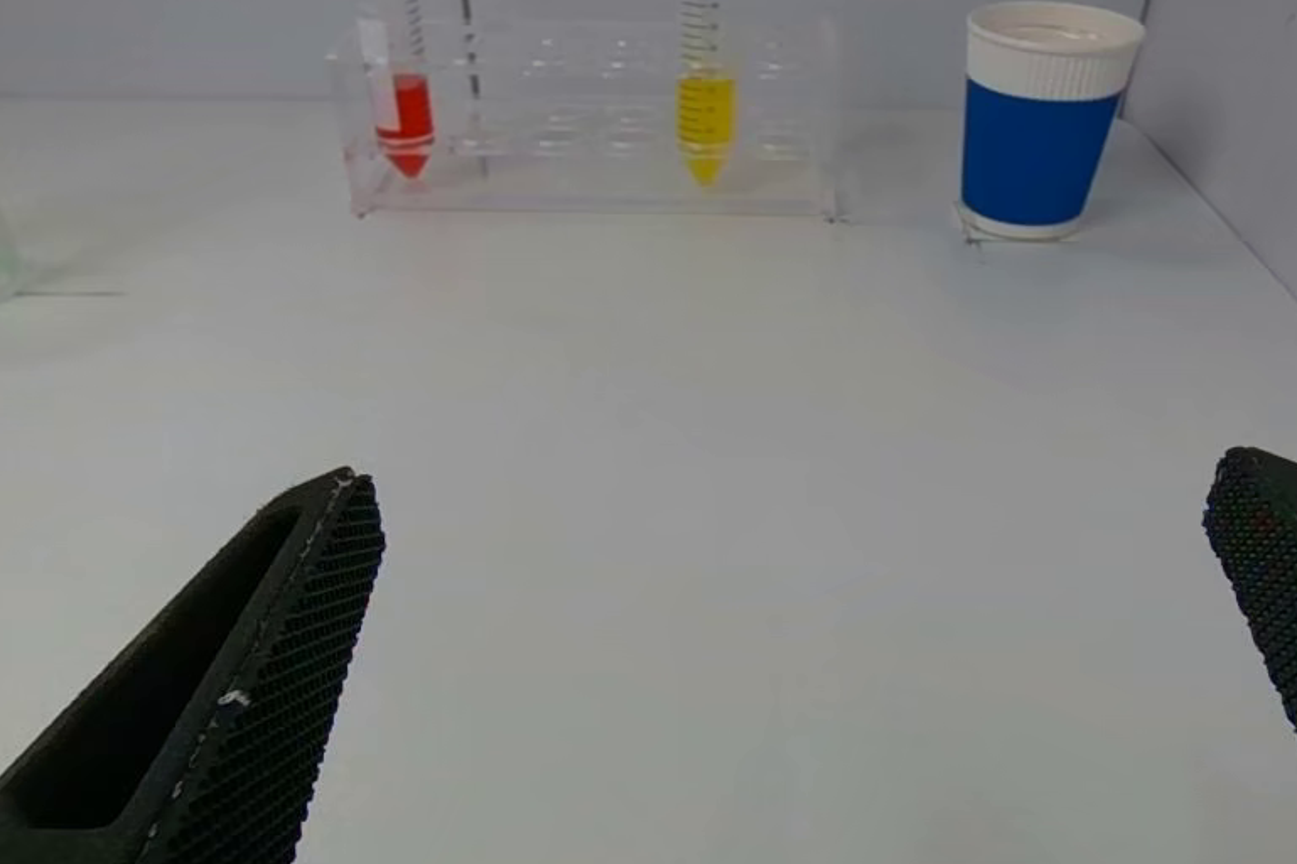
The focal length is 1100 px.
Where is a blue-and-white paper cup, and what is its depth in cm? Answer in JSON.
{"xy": [1049, 58], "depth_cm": 46.1}
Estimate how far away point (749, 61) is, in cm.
54.5
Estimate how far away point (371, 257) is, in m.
0.50
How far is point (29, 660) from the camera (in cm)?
29.9
